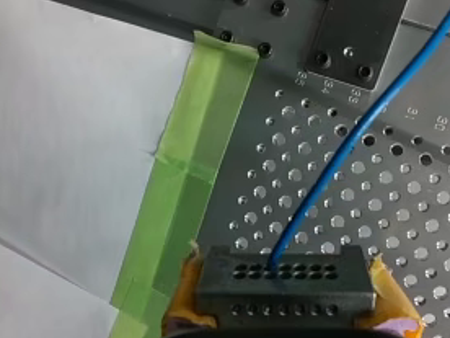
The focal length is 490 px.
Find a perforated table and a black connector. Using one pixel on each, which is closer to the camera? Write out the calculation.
Perforated table: pixel (437, 266), depth ≈ 32.9 cm
Black connector: pixel (286, 280), depth ≈ 11.7 cm
Depths: 11.7 < 32.9
Closer to the camera: black connector
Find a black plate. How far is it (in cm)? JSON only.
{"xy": [354, 33], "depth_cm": 33.3}
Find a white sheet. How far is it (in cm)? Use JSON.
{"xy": [35, 160], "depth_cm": 39.8}
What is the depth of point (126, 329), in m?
0.381
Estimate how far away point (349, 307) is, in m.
0.113
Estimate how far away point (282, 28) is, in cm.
34.6
